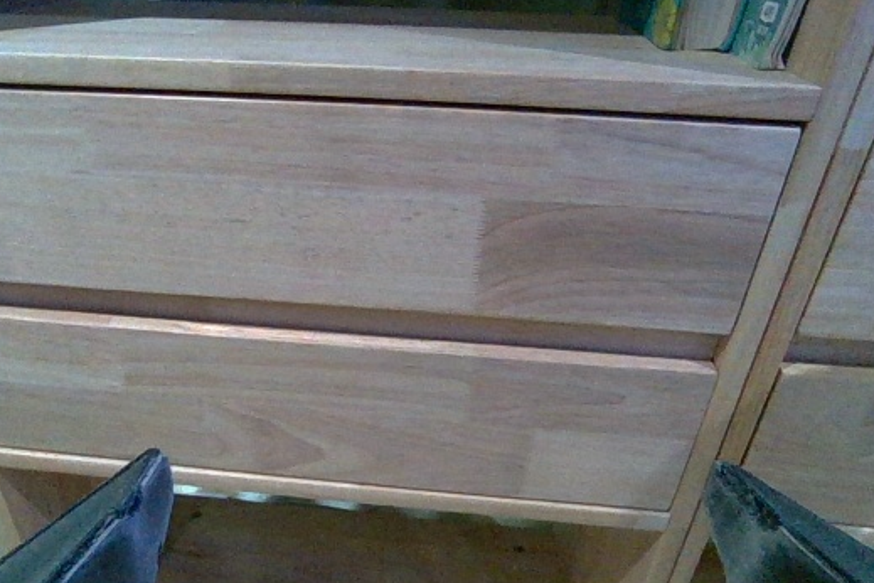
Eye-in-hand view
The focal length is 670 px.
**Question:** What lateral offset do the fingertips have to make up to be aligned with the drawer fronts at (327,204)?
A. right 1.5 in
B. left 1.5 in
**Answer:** B.

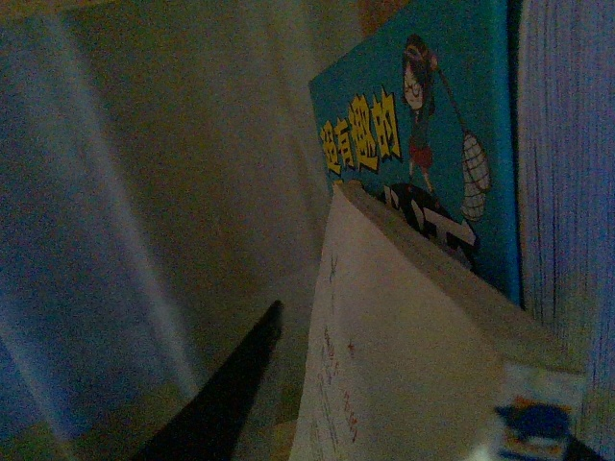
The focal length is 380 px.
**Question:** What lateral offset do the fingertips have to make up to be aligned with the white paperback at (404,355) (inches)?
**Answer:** right 0.4 in

